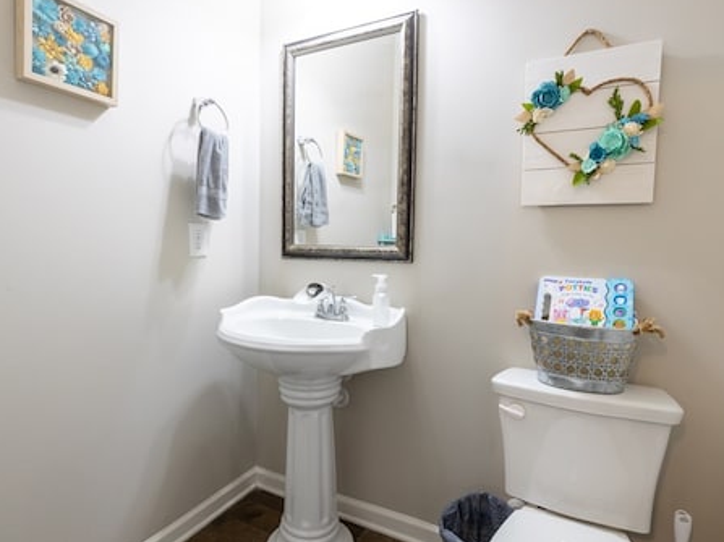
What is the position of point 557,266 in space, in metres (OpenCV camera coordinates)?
(0.59, -0.01, 1.29)

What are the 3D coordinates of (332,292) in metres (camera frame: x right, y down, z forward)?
(-0.12, 0.08, 1.65)

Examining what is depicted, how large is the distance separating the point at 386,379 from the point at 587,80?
1.16 m

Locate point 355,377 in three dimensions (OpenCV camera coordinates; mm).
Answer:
(-28, 421, 1659)

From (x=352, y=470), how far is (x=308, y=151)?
4.25 feet

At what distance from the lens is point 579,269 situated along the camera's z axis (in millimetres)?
1268

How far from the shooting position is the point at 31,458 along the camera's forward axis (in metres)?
1.13

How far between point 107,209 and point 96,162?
0.46 feet

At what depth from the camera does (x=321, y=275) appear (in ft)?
5.57

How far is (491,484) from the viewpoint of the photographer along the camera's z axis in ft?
4.68

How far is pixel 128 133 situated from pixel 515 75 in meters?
1.23

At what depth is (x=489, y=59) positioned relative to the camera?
1.36m

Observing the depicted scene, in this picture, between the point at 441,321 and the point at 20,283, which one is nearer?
the point at 20,283

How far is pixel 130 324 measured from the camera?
53.8 inches

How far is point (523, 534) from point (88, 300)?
134 centimetres

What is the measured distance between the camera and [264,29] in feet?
5.82

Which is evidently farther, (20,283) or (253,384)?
(253,384)

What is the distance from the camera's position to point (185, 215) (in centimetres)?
153

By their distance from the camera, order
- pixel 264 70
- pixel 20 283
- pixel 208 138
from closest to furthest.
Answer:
pixel 20 283 < pixel 208 138 < pixel 264 70

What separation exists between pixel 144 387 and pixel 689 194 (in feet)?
5.70

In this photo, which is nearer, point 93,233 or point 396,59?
point 93,233

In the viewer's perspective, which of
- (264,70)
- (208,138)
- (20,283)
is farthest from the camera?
(264,70)

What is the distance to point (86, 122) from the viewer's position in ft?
3.97
